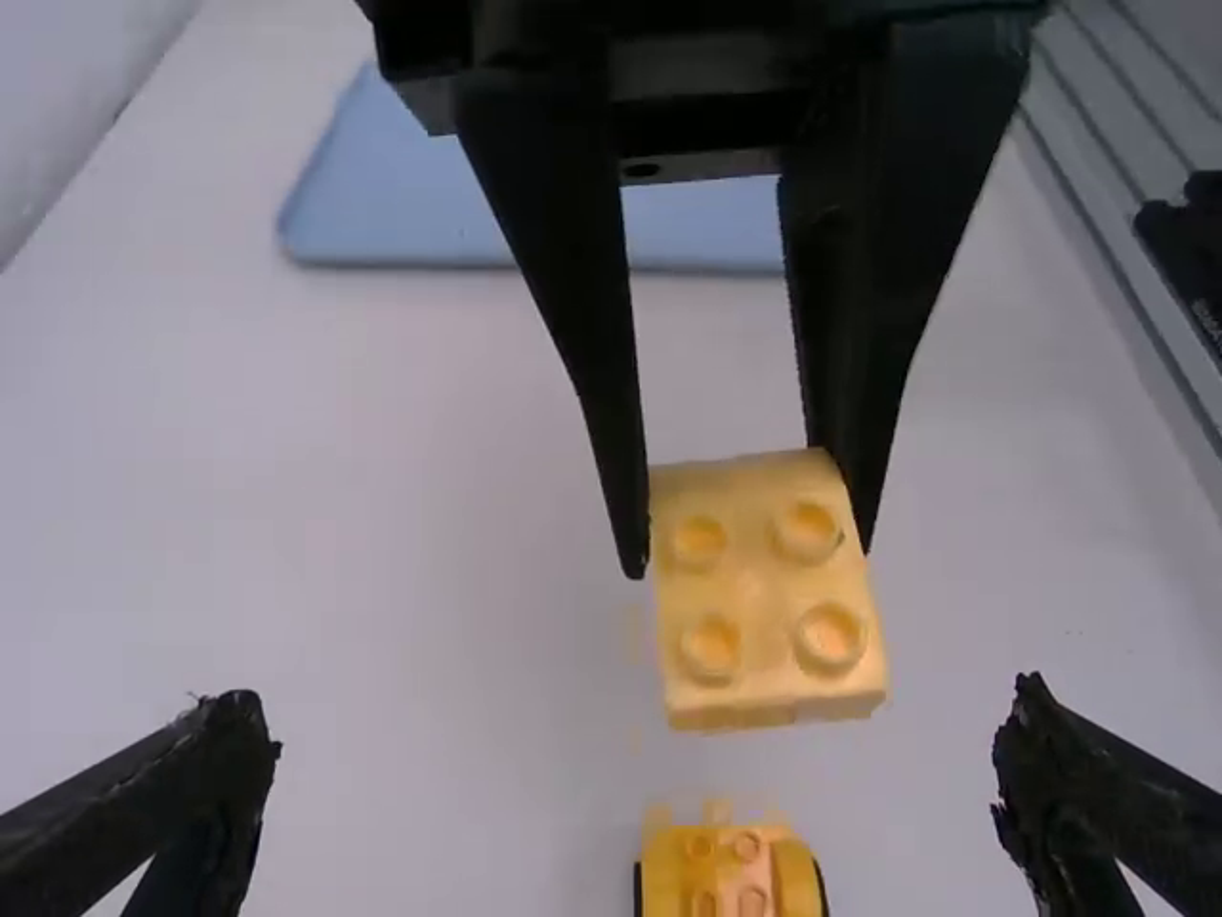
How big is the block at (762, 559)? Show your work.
Physical span ≈ 4.2 cm
Endpoints: (752, 457), (779, 723)
Span in pixels = sqrt((779 - 752)^2 + (723 - 457)^2) = 267 px
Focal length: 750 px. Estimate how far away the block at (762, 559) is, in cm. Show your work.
Distance from the camera = focal length * physical span / span in pixels = 750 * 4.2 / 267 = 11.8 cm
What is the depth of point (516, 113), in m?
0.09
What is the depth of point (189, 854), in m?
0.08
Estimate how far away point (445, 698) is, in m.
0.30
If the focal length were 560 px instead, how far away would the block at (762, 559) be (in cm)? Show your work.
Distance from the camera = focal length * physical span / span in pixels = 560 * 4.2 / 267 = 8.8 cm
